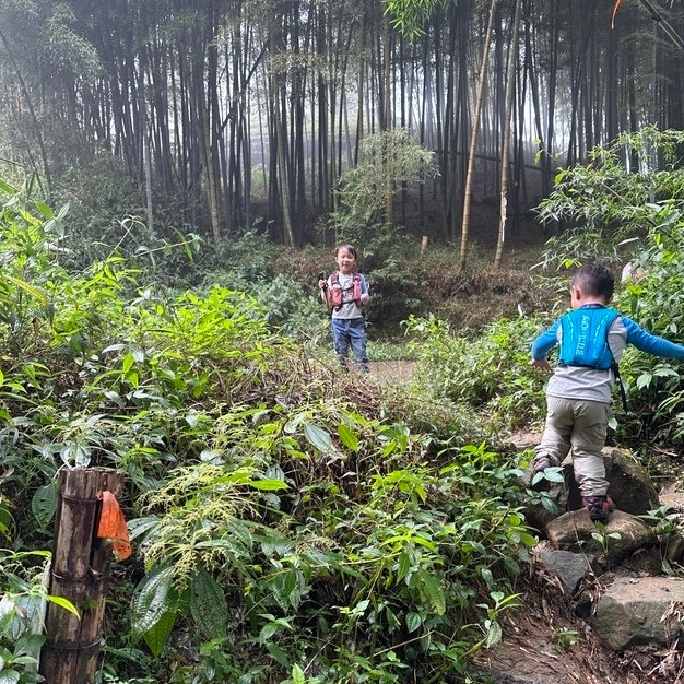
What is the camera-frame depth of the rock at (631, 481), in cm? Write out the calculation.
Opposite edges: (610, 447), (644, 515)
Real size across the view ≈ 30.8 cm
Size in pixels = √((644 - 610)² + (515 - 447)²) = 76 px
Focal length ≈ 770 px
Depth = focal length · real size / size in pixels = 770 · 30.8 / 76 = 312.1 cm
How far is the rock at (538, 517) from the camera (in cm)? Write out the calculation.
Opposite edges: (556, 508), (542, 537)
Real size across the view ≈ 12.7 cm
Size in pixels = √((556 - 542)² + (537 - 508)²) = 32 px
Depth = focal length · real size / size in pixels = 770 · 12.7 / 32 = 305.6 cm
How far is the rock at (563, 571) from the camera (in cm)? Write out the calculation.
Opposite edges: (537, 549), (579, 587)
Real size across the view ≈ 20.6 cm
Size in pixels = √((579 - 537)² + (587 - 549)²) = 57 px
Depth = focal length · real size / size in pixels = 770 · 20.6 / 57 = 278.3 cm
